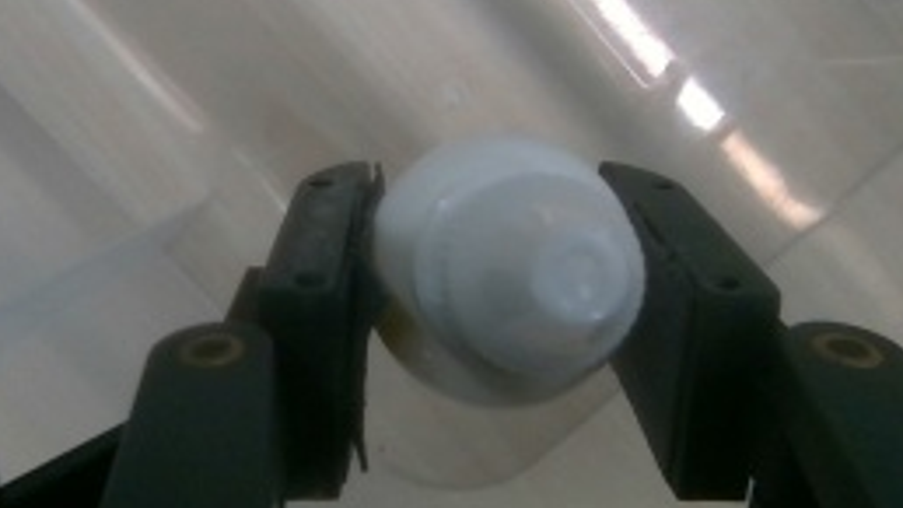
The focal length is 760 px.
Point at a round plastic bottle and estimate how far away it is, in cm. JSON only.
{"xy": [509, 246], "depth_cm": 7.7}
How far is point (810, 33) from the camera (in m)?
0.158
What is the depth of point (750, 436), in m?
0.076
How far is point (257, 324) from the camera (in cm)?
7.5
